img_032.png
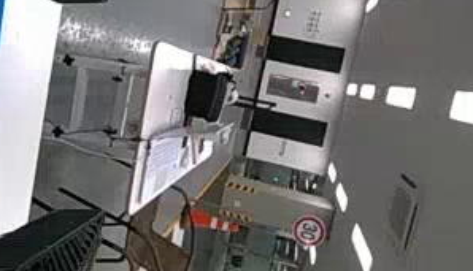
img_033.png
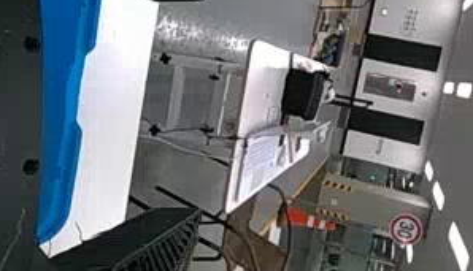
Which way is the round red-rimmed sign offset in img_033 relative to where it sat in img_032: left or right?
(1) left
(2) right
2
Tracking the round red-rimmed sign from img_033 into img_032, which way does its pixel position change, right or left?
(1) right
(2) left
2
